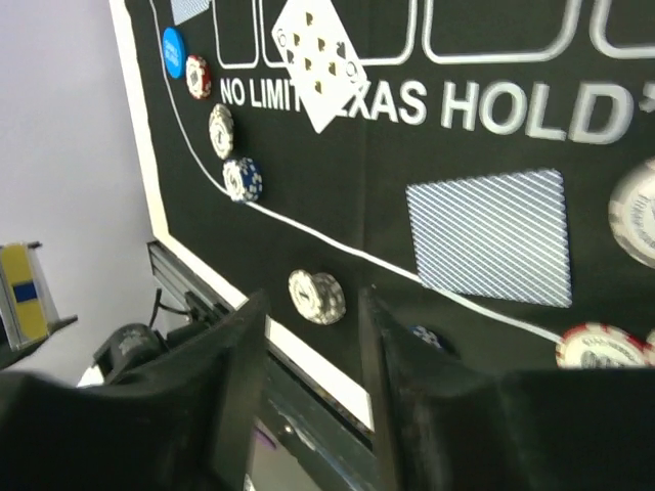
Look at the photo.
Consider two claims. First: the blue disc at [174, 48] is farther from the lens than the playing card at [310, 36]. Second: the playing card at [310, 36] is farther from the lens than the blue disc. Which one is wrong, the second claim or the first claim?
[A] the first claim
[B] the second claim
B

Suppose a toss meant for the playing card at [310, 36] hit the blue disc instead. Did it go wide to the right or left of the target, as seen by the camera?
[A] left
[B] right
A

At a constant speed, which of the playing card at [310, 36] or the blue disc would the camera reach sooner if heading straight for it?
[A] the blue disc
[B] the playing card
B

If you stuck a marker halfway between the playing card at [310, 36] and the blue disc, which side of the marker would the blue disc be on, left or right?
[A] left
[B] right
A

